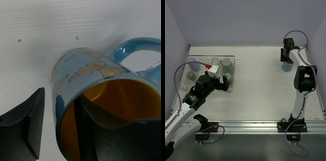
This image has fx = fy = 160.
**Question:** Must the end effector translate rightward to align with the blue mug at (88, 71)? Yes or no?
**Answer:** Yes

